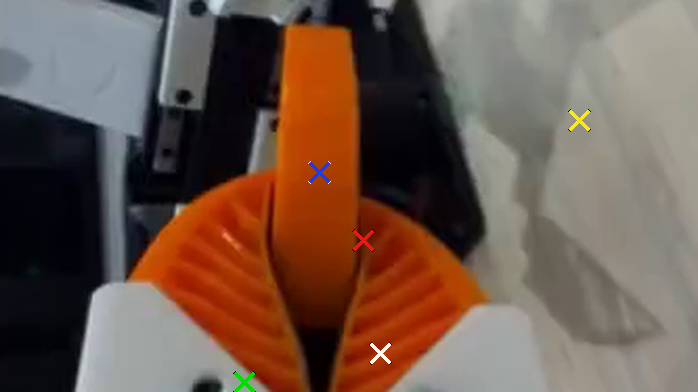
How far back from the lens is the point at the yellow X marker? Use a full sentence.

The distance from the camera to the point at the yellow X marker comes out to 37.3 cm.

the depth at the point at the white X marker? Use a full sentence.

The range from the camera to the point at the white X marker is 15.6 cm.

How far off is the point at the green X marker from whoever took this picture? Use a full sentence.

The depth of the point at the green X marker is 13.9 cm.

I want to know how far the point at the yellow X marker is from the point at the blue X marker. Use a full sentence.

The distance from the point at the yellow X marker to the point at the blue X marker is 23.0 cm.

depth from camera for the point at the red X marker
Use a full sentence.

Relative to the camera, the point at the red X marker sits at a depth of 17.7 cm.

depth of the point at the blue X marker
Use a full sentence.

The picture puts the point at the blue X marker at a depth of 17.7 cm.

